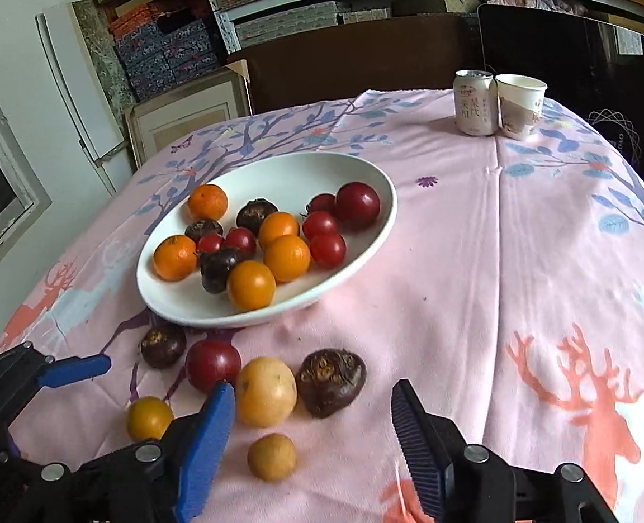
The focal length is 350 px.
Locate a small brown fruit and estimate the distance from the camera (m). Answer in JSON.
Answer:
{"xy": [271, 455], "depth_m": 0.161}

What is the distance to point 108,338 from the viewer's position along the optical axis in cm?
29.3

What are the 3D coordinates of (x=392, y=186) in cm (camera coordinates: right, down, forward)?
(6.3, -6.8, 30.1)

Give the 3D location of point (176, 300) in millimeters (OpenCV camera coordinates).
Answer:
(-131, 33, 289)

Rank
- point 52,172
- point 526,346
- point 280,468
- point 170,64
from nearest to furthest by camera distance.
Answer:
point 280,468 → point 526,346 → point 52,172 → point 170,64

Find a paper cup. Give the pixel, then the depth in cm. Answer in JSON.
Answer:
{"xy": [520, 105], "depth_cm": 36.6}

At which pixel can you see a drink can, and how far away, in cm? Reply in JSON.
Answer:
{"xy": [475, 101], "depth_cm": 40.1}

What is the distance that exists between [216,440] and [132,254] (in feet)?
1.256

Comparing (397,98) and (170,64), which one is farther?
(170,64)

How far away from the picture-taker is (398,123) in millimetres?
507

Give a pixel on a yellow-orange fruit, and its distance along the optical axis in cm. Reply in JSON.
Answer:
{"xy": [264, 390], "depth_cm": 18.2}

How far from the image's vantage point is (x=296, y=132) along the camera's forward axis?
57.0 cm

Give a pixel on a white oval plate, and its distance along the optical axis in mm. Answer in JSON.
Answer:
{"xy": [368, 248], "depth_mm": 243}

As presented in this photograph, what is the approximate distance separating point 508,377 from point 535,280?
0.088 metres

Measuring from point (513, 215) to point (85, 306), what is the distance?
48.0 centimetres

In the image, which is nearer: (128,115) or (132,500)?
(132,500)

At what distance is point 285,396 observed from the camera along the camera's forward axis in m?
0.182

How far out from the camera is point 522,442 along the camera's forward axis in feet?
0.486

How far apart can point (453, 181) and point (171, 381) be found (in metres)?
0.339

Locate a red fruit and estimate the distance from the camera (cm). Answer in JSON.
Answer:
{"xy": [213, 364], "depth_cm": 20.5}

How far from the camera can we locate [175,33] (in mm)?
1181

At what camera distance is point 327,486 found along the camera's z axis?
0.157 m

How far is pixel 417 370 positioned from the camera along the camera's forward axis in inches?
7.92
